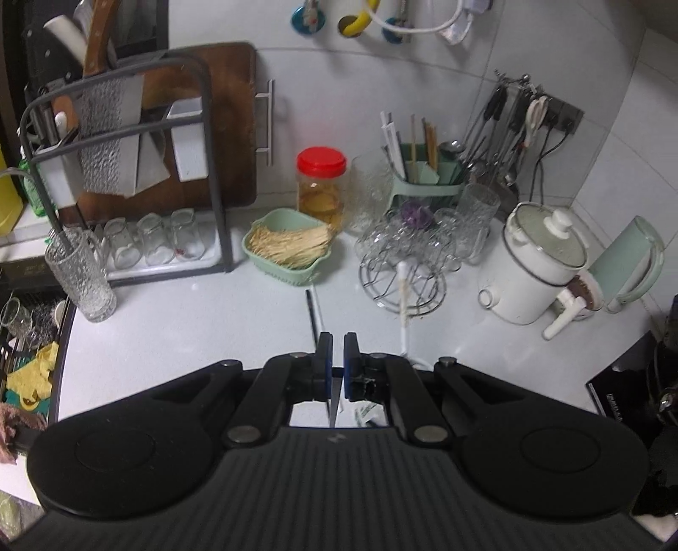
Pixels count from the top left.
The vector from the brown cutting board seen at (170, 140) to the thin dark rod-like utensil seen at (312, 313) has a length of 0.350 meters.
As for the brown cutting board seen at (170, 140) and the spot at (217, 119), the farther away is the spot at (217, 119).
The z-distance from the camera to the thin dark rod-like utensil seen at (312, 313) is 0.526 meters.
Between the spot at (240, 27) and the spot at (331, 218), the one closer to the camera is the spot at (240, 27).
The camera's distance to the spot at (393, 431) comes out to 0.060 meters.
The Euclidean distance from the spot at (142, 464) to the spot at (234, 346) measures 0.448 meters.
